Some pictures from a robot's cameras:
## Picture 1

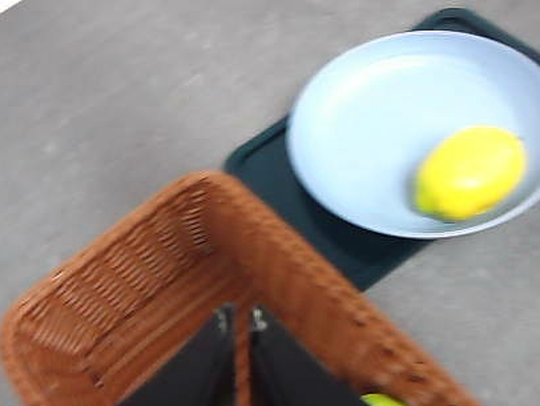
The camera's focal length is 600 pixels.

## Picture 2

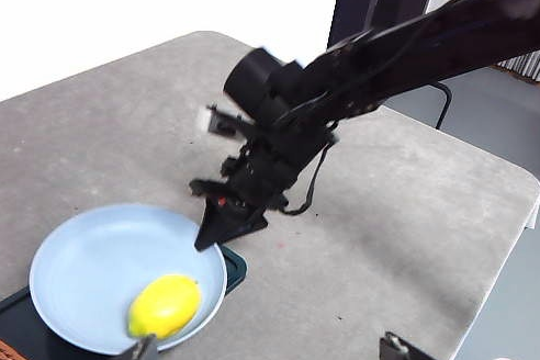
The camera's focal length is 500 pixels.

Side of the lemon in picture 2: left.
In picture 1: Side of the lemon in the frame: right.
